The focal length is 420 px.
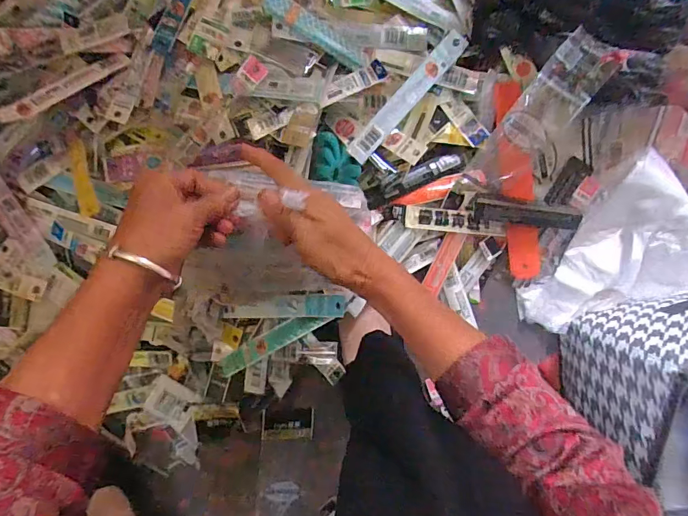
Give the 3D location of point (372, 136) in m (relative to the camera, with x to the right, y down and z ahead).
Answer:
(0.031, -0.136, 0.467)

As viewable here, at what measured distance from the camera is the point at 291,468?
55.3 cm

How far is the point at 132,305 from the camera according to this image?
0.266 metres

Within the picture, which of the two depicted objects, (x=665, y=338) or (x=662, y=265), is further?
(x=662, y=265)

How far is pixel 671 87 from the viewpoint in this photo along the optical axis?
19.99 inches

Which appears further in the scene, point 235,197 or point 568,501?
point 235,197

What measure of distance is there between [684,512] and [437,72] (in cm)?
56.8

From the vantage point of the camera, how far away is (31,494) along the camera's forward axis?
19.9cm

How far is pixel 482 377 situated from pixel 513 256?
276 millimetres

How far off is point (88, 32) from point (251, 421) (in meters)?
0.521

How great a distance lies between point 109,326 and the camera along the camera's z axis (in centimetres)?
25.2

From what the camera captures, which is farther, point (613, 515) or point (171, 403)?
point (171, 403)

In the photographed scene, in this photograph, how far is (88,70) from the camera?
47.7 centimetres

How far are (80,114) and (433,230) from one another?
43.5cm

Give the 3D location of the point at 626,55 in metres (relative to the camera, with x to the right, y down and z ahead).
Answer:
(0.272, -0.195, 0.413)

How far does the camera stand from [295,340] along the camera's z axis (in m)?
0.490

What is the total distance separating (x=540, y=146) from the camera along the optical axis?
0.468 metres

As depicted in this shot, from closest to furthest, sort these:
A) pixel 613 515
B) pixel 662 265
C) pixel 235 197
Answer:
pixel 613 515
pixel 235 197
pixel 662 265

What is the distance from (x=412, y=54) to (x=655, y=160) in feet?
0.942

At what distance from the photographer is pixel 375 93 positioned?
1.565 feet

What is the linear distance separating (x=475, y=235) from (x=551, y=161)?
122 mm

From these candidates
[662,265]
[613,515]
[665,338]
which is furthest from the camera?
[662,265]

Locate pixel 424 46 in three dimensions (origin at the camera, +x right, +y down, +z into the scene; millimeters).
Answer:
(94, -247, 491)
